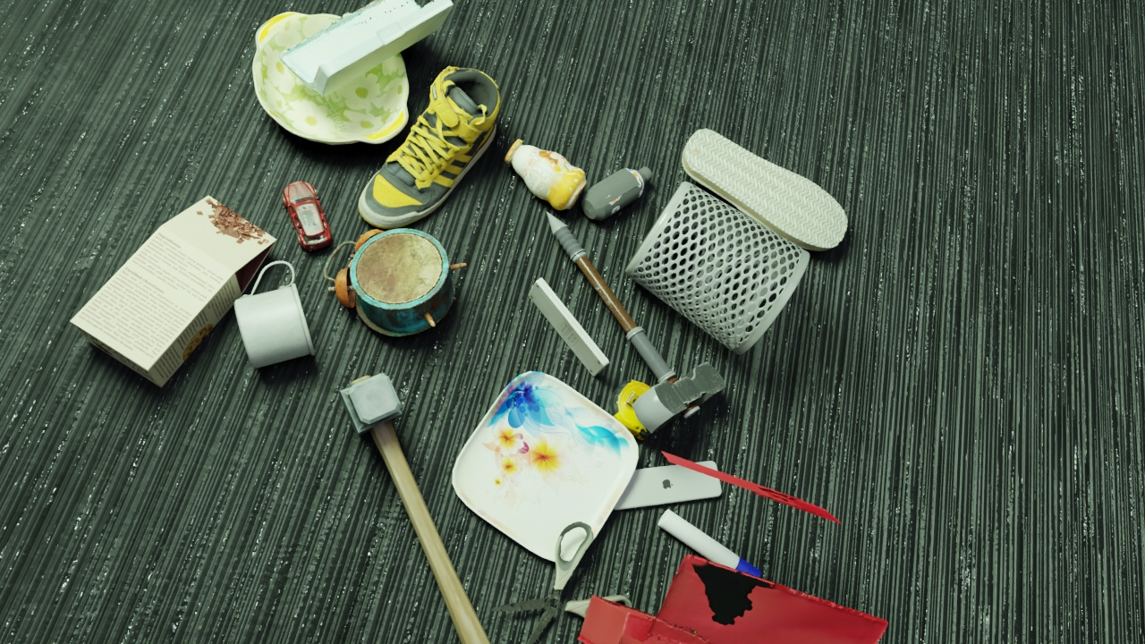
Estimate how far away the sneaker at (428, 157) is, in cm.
102.8
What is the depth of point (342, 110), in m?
1.023
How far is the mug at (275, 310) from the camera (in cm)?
92.3
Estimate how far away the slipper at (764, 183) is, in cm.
117.2
